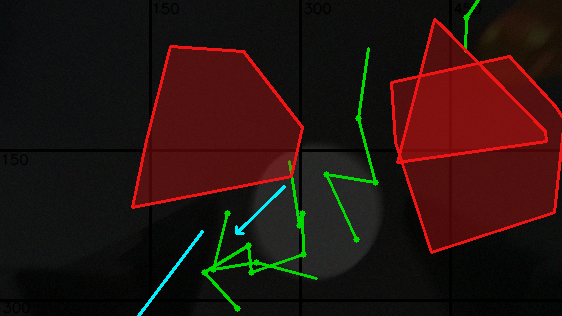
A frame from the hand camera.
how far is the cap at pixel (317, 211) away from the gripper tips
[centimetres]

About 1.1 cm straight-line.

